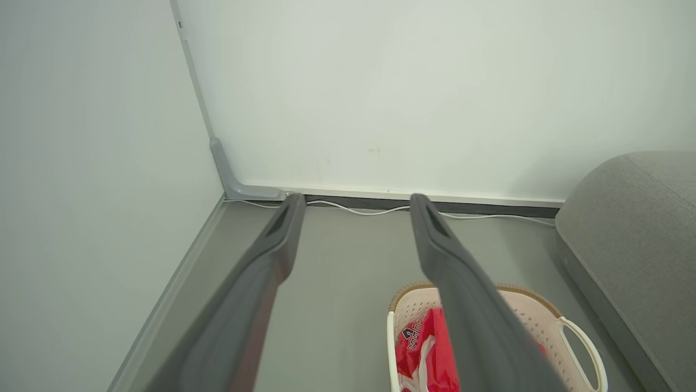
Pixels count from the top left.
The camera sees the point at (x=532, y=15) at a depth of 465 mm.
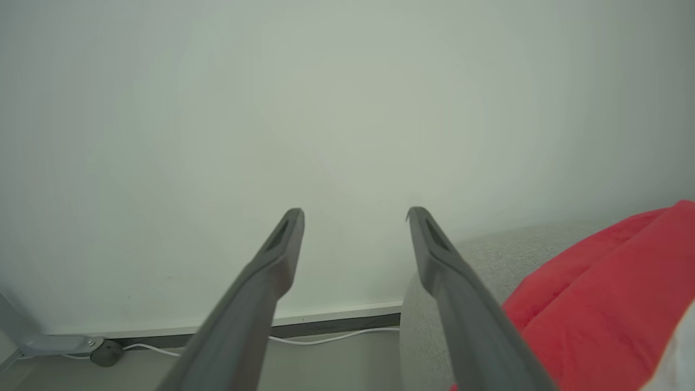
The camera sees the point at (x=482, y=147) at a depth of 422 mm.
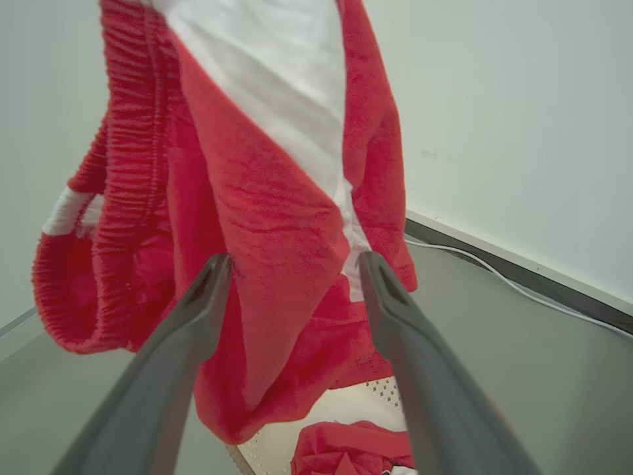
The camera sees the point at (x=604, y=41) at a depth of 383 mm.
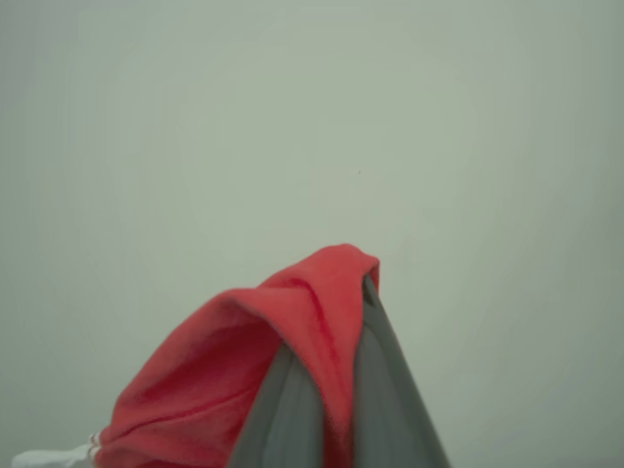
The camera sees the point at (x=463, y=29) at a depth of 428 mm.
